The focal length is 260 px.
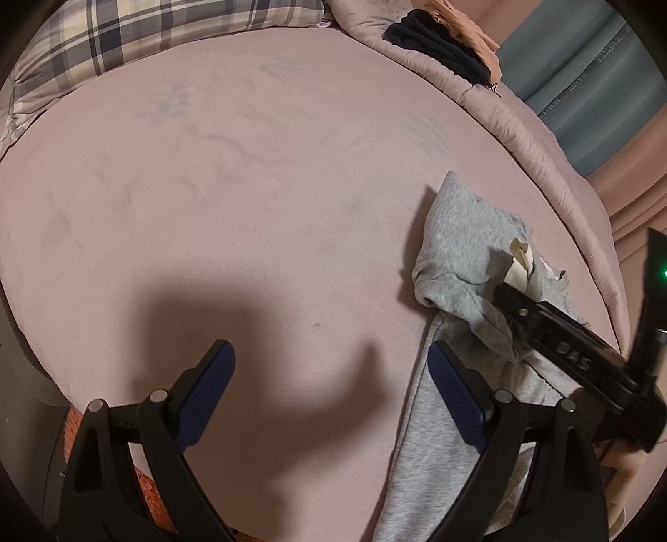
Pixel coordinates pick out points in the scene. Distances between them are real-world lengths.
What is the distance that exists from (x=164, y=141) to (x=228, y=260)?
0.129m

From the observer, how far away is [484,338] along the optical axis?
0.546 ft

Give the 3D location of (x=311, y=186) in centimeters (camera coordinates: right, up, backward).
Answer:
(-1.9, 6.9, -19.4)

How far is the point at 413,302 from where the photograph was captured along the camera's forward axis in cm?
18.7

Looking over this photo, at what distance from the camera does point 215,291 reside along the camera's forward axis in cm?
13.7

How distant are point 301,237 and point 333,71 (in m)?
0.316

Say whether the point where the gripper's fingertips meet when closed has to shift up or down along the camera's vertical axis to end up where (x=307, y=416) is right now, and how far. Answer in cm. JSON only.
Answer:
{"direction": "down", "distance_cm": 4.6}

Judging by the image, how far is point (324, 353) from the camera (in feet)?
0.484

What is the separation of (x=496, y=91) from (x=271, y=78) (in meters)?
0.780

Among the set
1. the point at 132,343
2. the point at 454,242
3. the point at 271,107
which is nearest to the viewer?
the point at 132,343

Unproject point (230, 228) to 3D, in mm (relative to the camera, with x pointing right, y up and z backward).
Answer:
(-68, 29, -156)

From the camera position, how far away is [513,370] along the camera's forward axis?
0.194 metres

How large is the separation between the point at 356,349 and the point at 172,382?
0.366 ft

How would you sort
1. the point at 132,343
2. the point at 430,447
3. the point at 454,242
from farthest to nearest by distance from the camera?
the point at 454,242
the point at 430,447
the point at 132,343

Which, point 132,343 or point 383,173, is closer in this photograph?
point 132,343

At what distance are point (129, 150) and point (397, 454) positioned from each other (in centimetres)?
30.4

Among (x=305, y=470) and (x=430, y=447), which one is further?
(x=430, y=447)

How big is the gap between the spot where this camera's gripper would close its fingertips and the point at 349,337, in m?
0.029

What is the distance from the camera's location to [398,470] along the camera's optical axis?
125mm

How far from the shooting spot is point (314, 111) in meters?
0.241

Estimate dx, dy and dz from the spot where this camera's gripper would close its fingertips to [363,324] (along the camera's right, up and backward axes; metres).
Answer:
(0.019, 0.001, -0.034)

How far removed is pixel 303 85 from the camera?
0.259 meters

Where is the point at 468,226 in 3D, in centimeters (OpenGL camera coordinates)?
(12.2, 4.2, -20.9)

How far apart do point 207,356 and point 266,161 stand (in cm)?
15.7

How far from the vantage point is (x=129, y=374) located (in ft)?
0.324

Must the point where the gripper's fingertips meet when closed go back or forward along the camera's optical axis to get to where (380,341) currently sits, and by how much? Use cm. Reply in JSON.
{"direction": "forward", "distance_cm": 3.4}

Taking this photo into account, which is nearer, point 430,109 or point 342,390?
point 342,390
